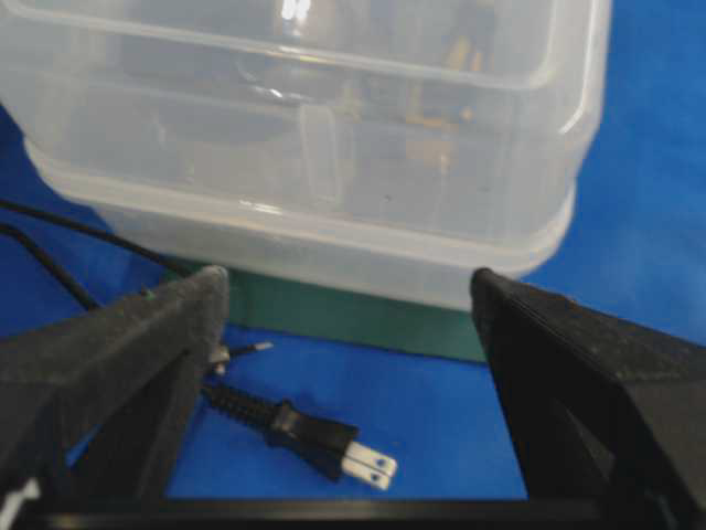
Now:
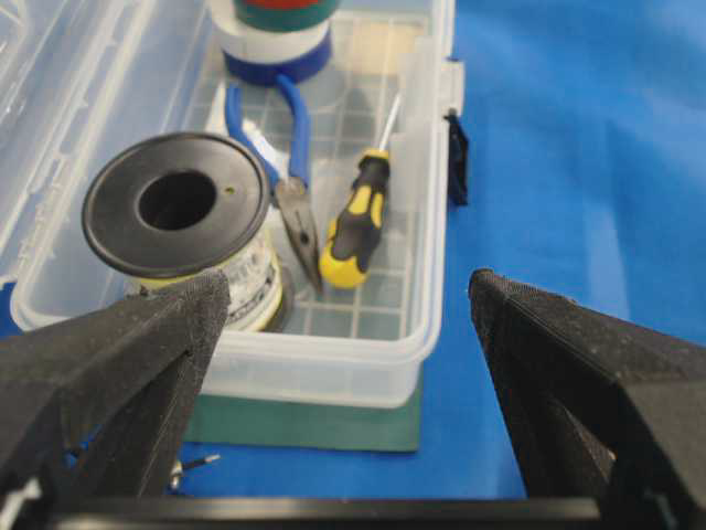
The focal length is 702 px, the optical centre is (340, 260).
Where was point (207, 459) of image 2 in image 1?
[258, 347]
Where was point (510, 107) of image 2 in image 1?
out of view
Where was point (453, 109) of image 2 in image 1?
out of view
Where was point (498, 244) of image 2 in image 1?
[606, 124]
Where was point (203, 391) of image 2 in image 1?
[255, 271]
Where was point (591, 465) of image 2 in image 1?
on the gripper
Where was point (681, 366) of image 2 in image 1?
on the gripper
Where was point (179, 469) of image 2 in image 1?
[225, 356]
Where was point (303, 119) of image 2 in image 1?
out of view
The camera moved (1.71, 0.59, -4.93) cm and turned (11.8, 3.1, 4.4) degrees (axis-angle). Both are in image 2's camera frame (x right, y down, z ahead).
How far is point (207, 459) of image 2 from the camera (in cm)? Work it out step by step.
Same point in image 1: (258, 347)
Lens distortion: small
Corrected for the turn = (258, 347) rotated by (-11.8, -3.1, -4.4) degrees = (227, 509)
Disparity in y = 509 − 459 = 50 px
Pixels from centre = 509 − 260 = 249 px
Depth = (focal length × move down − pixels from centre × move ahead) ÷ disparity = (702 × 0.59 − 249 × (-4.93)) ÷ 50 = (414.18 − (-1227.57)) ÷ 50 = 1641.75 ÷ 50 = 32.8 cm
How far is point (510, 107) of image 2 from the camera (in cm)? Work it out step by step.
Same point in image 1: out of view, so can't triangulate
Estimated depth ≈ 46.0 cm
